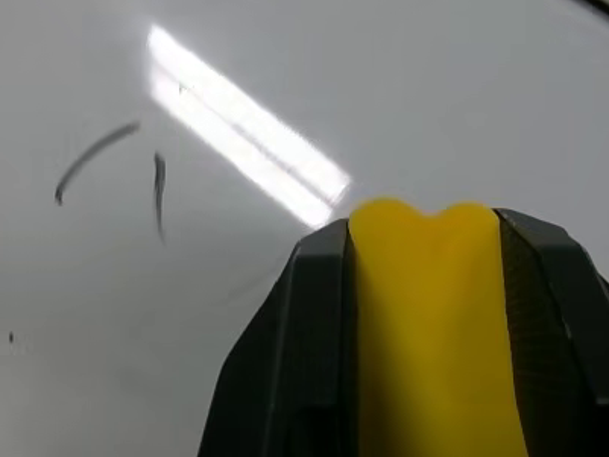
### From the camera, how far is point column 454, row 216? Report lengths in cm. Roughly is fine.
10

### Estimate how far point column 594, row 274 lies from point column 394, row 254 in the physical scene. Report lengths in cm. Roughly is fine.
3

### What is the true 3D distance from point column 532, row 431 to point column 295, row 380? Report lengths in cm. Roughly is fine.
3

